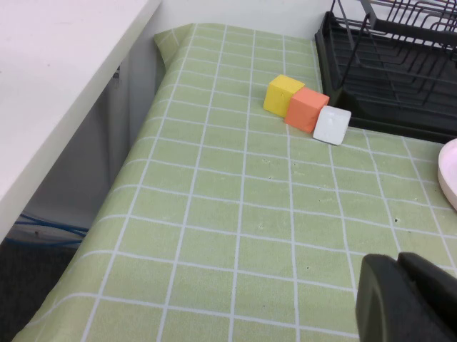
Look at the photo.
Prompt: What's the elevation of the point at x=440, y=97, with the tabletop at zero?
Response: approx. 16 millimetres

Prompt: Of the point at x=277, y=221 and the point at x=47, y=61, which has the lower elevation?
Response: the point at x=277, y=221

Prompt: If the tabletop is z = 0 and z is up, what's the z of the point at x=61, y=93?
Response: approx. 22 millimetres

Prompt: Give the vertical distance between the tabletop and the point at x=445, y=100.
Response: approx. 15 millimetres

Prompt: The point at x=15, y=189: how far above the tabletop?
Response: approx. 17 millimetres

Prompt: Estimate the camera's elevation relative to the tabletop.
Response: approx. 277 millimetres

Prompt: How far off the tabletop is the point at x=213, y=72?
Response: approx. 0 millimetres

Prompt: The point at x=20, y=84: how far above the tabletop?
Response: approx. 22 millimetres

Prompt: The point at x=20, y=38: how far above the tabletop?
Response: approx. 25 millimetres

